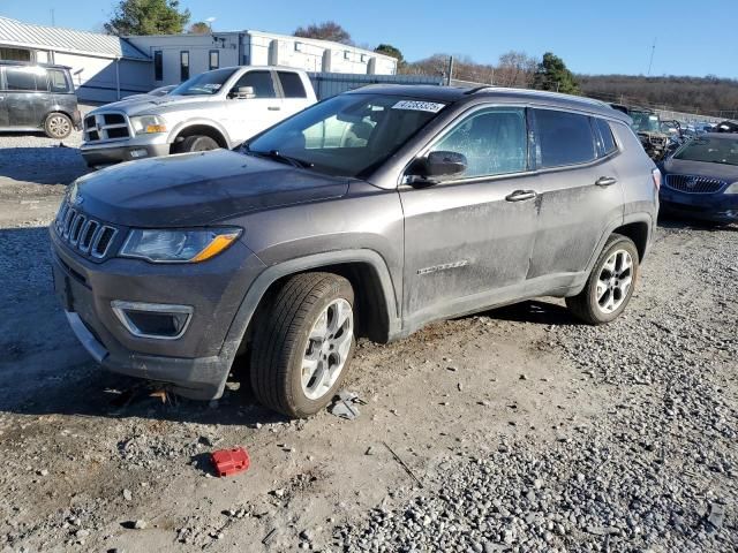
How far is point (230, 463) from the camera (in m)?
2.988
